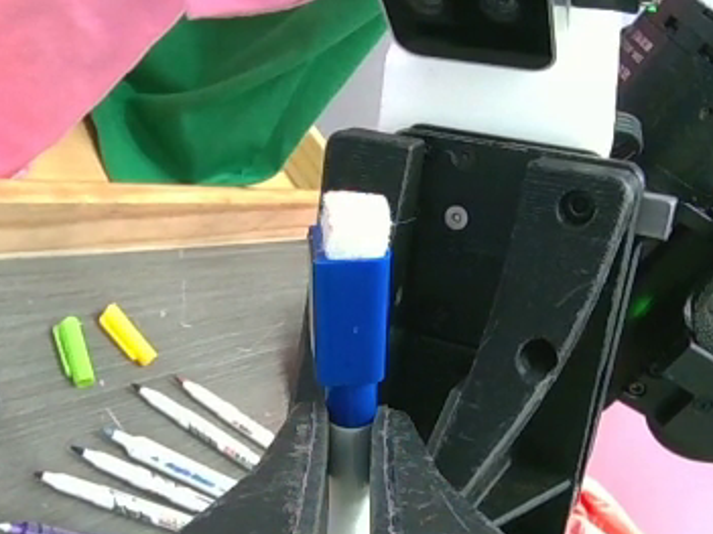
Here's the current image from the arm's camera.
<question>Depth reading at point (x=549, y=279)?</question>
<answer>16.8 cm</answer>
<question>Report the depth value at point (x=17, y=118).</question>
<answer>43.4 cm</answer>
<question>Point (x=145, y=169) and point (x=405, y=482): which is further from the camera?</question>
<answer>point (x=145, y=169)</answer>
